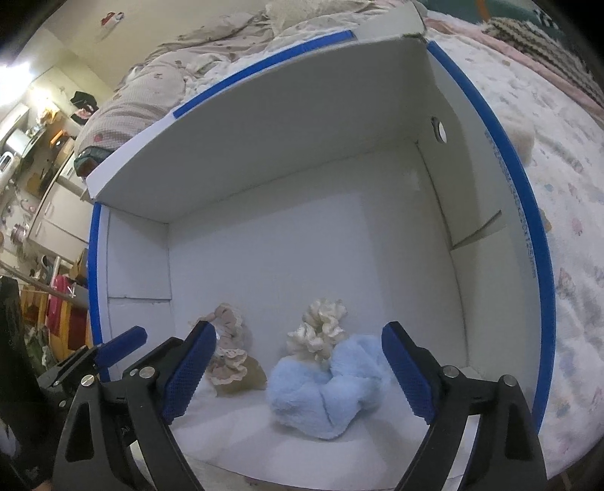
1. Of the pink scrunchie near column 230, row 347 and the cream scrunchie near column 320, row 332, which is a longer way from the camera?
the pink scrunchie
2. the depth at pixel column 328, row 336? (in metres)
approx. 0.153m
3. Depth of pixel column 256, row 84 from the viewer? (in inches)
approx. 4.5in
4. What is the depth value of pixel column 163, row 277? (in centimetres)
approx. 26.5cm
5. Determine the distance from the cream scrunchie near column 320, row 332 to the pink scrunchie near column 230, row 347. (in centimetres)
approx. 9.2cm
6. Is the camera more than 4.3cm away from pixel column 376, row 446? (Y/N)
Y
